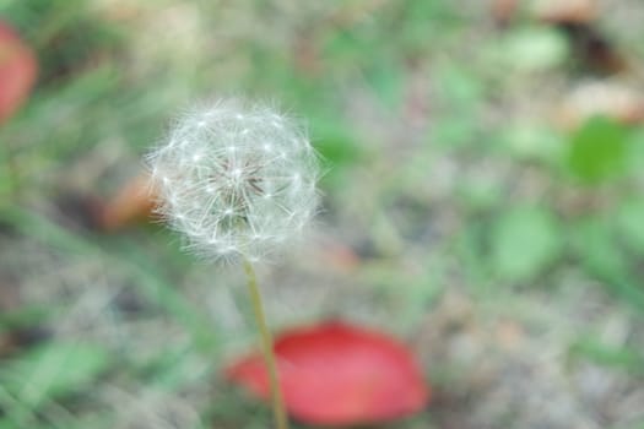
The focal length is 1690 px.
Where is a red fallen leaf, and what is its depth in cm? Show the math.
Location: (129, 205)
Edge pixels: (102, 228), (151, 185)
Size in the image = √((151 - 102)² + (228 - 185)²) = 65 px
Actual size ≈ 2.2 cm
Depth = focal length × actual size / size in the image = 1690 × 2.2 / 65 = 57.2 cm
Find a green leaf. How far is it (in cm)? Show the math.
Location: (524, 243)
Edge pixels: (499, 276), (547, 211)
Size in the image = √((547 - 499)² + (276 - 211)²) = 81 px
Actual size ≈ 2.7 cm
Depth = focal length × actual size / size in the image = 1690 × 2.7 / 81 = 56.3 cm
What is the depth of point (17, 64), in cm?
54.8
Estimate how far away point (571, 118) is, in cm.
61.0
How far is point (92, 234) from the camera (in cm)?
55.8
